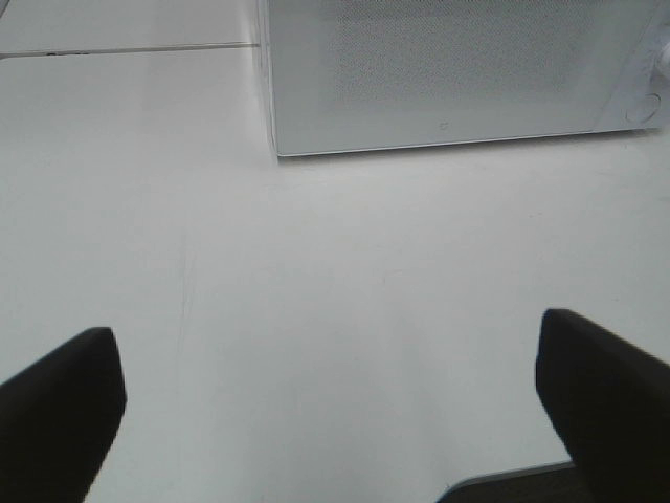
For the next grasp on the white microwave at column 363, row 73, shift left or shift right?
right

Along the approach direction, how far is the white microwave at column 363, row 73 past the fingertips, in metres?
0.388

